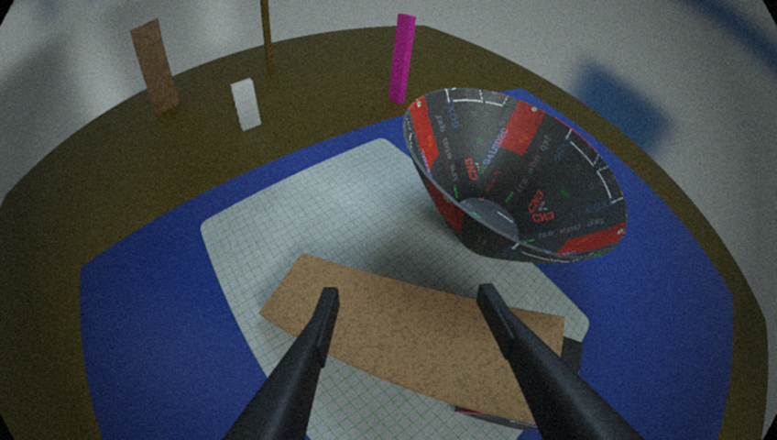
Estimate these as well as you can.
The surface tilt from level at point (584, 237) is 59 degrees.
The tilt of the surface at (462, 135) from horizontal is 59 degrees.
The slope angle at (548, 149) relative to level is 60 degrees.
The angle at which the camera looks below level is 52 degrees.
